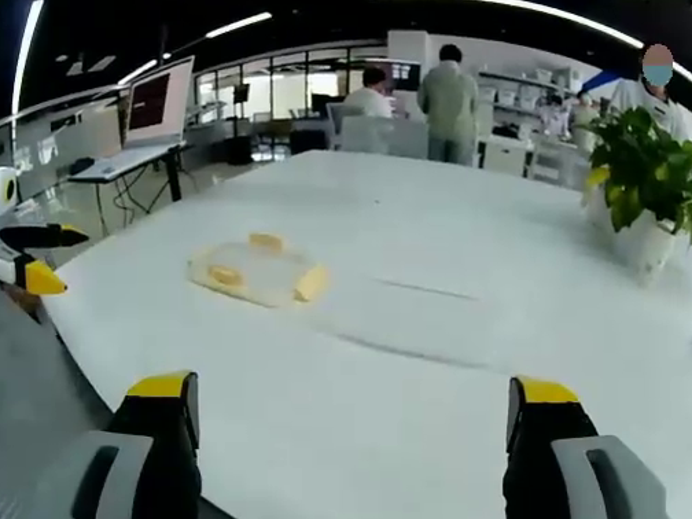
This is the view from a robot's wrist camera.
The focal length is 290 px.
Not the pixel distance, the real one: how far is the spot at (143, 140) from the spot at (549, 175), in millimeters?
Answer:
They're about 3033 mm apart.
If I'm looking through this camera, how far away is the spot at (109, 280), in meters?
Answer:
It's roughly 0.349 m from the lens.
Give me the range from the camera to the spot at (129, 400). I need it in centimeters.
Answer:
It's roughly 7.1 cm from the lens.
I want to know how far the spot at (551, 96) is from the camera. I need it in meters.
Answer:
4.105 m, roughly.
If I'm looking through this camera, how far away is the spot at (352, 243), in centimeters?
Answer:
Around 45.9 cm.
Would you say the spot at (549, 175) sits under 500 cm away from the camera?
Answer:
Yep
